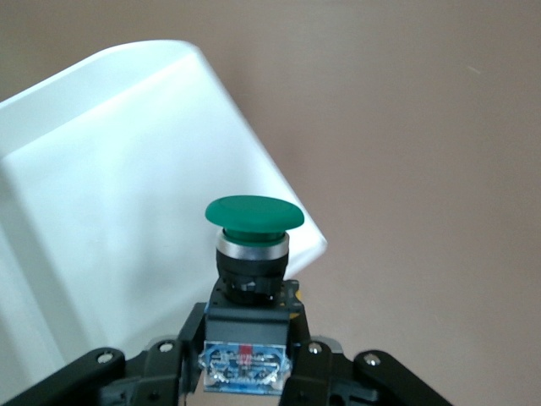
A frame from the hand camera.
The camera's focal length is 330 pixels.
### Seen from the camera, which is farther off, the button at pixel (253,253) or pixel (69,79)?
Pixel (69,79).

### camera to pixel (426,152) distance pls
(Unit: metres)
About 0.395 metres.

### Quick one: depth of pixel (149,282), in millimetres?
About 318 millimetres.

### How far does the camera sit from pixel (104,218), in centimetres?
About 32.9 centimetres.

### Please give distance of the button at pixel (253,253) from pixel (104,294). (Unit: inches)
About 10.2 inches.

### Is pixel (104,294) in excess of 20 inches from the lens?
No.

